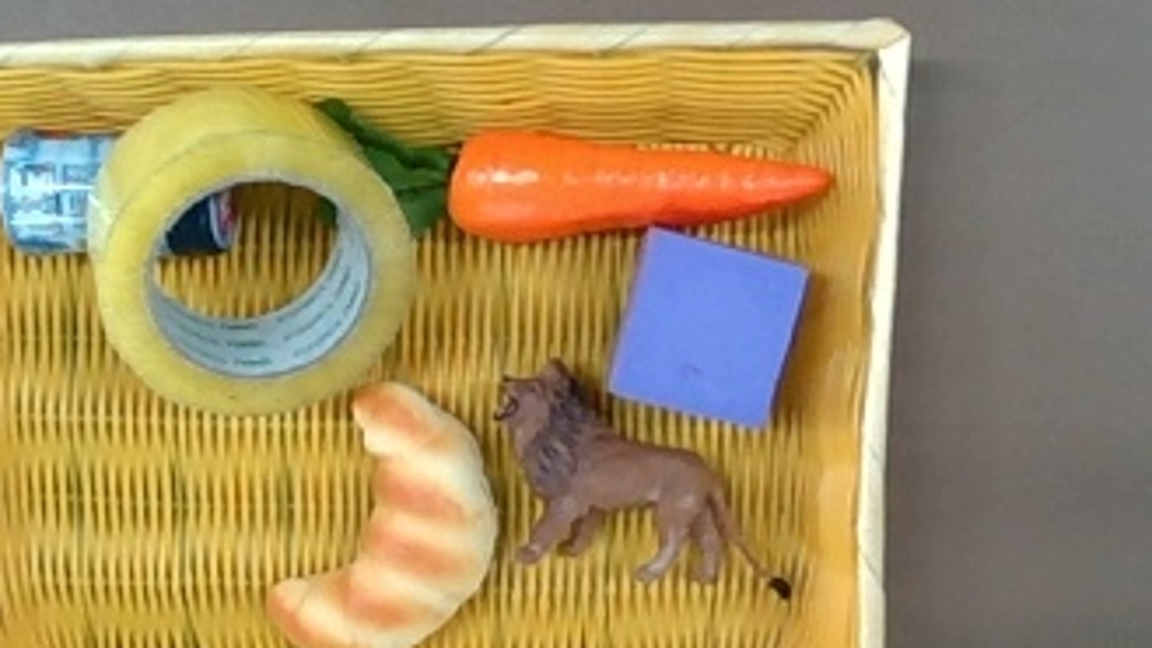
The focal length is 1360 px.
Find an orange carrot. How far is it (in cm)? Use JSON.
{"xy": [530, 183], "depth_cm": 51.2}
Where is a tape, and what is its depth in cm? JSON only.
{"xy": [302, 352], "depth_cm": 51.4}
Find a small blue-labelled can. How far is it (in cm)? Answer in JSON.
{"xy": [47, 173], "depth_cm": 49.7}
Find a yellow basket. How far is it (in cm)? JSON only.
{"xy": [85, 541], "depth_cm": 57.1}
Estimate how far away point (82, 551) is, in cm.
57.2
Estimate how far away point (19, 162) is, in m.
0.50
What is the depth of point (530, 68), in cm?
49.2
